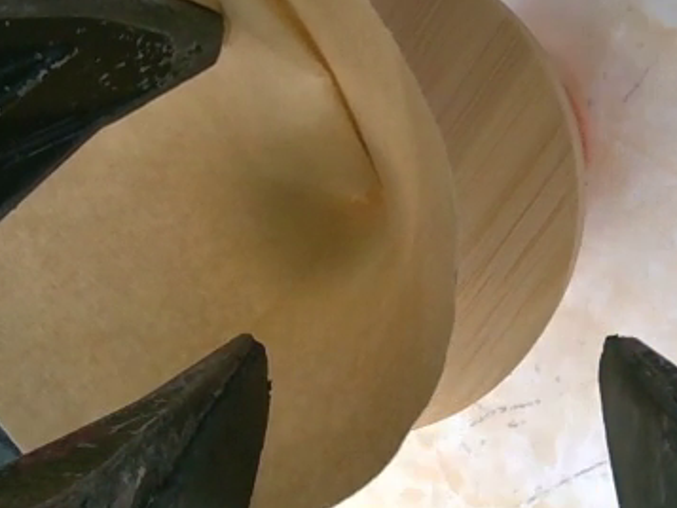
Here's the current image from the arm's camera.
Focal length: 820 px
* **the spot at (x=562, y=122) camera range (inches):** 7
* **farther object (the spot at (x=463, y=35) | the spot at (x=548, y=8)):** spot at (x=548, y=8)
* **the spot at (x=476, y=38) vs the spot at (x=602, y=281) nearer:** spot at (x=476, y=38)
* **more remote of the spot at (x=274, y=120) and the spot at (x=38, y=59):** spot at (x=274, y=120)
